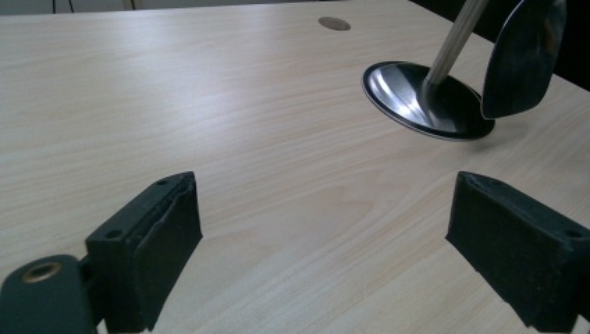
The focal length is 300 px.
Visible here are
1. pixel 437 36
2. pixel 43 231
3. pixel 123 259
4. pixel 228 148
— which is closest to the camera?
pixel 123 259

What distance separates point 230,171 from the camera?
215 millimetres

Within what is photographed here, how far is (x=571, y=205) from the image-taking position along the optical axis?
249 mm

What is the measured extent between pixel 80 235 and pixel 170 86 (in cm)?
15.4

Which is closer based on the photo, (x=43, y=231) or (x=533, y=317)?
(x=533, y=317)

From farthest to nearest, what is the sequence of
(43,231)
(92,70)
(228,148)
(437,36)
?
(437,36), (92,70), (228,148), (43,231)

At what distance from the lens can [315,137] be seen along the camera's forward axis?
0.840 ft

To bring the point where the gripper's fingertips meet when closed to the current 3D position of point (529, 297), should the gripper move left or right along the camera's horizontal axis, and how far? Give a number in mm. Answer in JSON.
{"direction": "right", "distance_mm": 39}

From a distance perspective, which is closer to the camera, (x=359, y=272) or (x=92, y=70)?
(x=359, y=272)

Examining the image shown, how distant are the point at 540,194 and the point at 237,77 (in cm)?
29.2

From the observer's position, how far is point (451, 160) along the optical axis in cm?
26.4

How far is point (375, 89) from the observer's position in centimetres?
31.8

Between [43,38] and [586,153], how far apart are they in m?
0.556

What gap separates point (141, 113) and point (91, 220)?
0.335 ft

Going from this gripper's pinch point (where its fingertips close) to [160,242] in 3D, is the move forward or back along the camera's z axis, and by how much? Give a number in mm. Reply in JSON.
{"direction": "back", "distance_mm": 44}

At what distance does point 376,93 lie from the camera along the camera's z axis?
1.026 ft

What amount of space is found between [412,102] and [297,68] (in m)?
0.127

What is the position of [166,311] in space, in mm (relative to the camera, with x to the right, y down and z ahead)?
(-63, 71, 147)

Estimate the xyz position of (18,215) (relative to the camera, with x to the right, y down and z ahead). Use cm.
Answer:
(-15.6, 2.7, 16.9)

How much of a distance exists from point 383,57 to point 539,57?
6.84 inches

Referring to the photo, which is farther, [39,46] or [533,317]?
[39,46]

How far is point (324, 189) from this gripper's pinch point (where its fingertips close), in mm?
104

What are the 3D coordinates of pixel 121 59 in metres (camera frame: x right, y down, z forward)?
(-0.168, -0.105, 0.291)

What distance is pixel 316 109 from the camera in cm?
28.4

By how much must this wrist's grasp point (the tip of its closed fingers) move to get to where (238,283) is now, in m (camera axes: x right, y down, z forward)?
(-0.040, 0.055, 0.049)

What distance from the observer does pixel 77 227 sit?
0.169 m

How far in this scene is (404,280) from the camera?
7.01 inches
